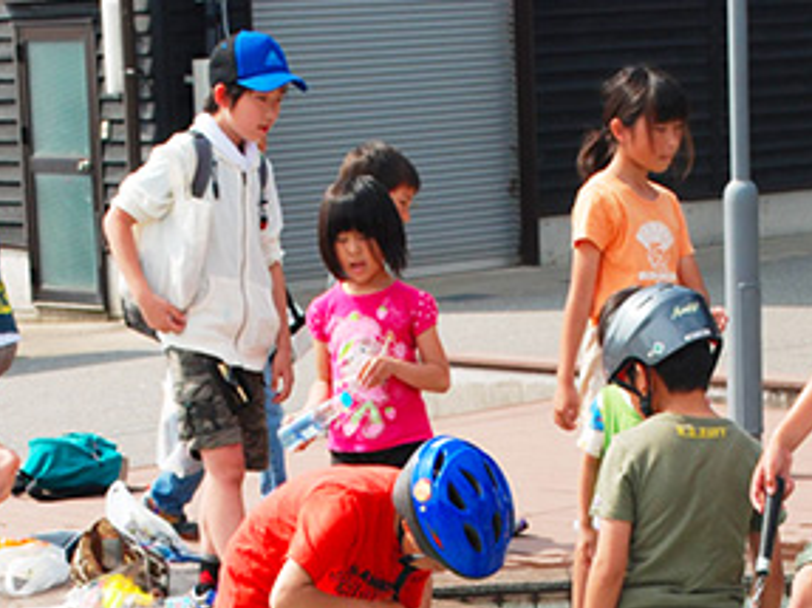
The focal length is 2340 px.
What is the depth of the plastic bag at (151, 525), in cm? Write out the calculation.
Endpoints: (111, 485), (192, 558)
Actual size ≈ 40.4 cm
Apparent size = sqrt((192 - 111)^2 + (558 - 485)^2) = 109 px
Distance = focal length * actual size / apparent size = 2340 * 40.4 / 109 = 867.3 cm
